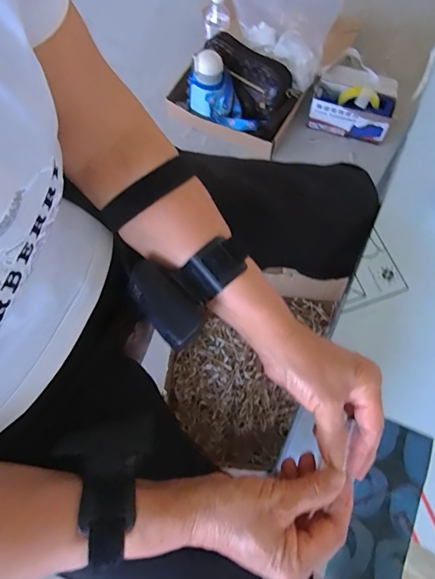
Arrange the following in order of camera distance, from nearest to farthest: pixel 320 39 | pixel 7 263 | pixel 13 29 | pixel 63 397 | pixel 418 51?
pixel 13 29 → pixel 7 263 → pixel 63 397 → pixel 320 39 → pixel 418 51

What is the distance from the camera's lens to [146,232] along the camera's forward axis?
0.32m

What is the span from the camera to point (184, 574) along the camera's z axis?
40.1 centimetres

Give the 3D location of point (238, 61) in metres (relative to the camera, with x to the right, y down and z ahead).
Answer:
(0.055, -0.579, 0.980)

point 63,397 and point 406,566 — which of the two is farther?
point 406,566

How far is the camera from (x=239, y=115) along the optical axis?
1.04m

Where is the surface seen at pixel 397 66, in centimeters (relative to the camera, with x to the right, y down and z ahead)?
(56.8, -70.5, 120.0)

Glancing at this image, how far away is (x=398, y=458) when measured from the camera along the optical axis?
0.39 metres

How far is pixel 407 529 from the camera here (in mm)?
366

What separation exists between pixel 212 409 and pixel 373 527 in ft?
1.41

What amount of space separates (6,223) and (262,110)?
94.8 centimetres

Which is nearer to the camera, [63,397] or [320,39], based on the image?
[63,397]

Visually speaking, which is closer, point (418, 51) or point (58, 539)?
point (58, 539)

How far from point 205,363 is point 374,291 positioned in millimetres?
414

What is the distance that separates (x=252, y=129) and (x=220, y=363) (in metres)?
0.59

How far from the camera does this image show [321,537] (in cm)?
29.3

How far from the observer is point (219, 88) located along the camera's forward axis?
95.2cm

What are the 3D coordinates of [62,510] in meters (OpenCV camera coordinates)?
(-0.099, 0.142, 0.275)

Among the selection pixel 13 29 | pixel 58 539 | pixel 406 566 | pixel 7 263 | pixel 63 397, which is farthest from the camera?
pixel 406 566

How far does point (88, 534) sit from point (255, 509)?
109 millimetres

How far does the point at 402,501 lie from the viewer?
374 mm

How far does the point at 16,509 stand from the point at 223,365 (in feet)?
1.72

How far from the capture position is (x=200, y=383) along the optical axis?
2.525ft
